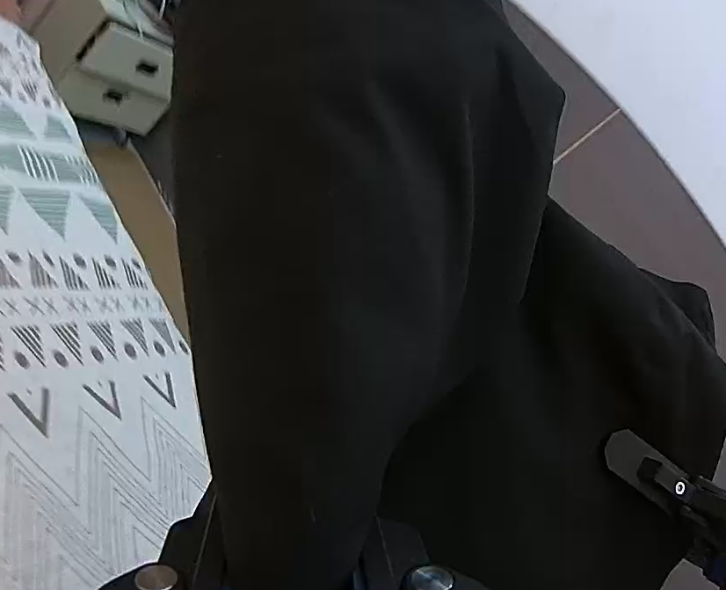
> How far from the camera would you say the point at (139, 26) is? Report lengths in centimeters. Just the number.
116.6
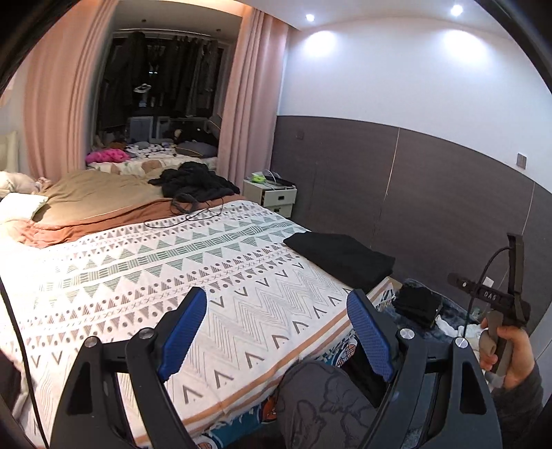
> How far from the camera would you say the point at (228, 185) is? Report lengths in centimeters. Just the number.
132.2
